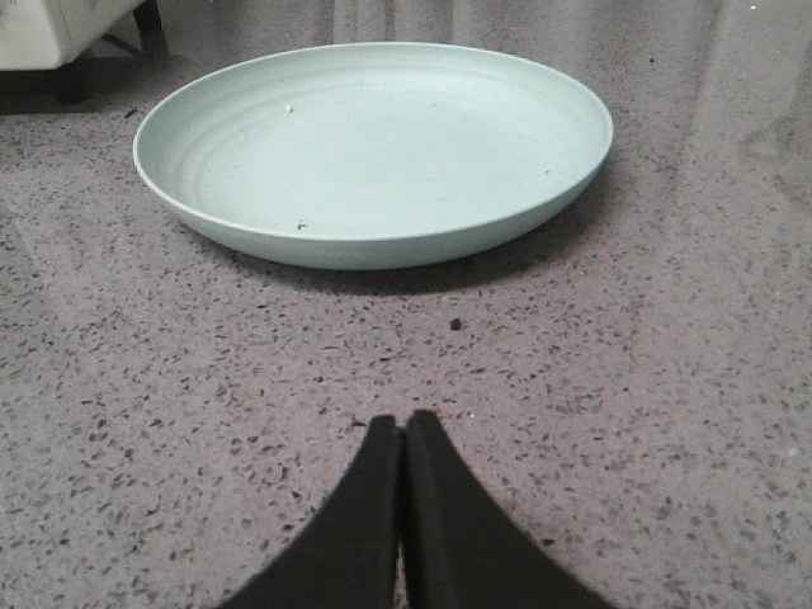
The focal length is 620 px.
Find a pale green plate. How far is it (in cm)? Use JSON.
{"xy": [374, 152], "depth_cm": 29.5}
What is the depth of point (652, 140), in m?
0.306
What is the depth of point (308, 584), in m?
0.065
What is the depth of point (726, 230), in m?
0.241
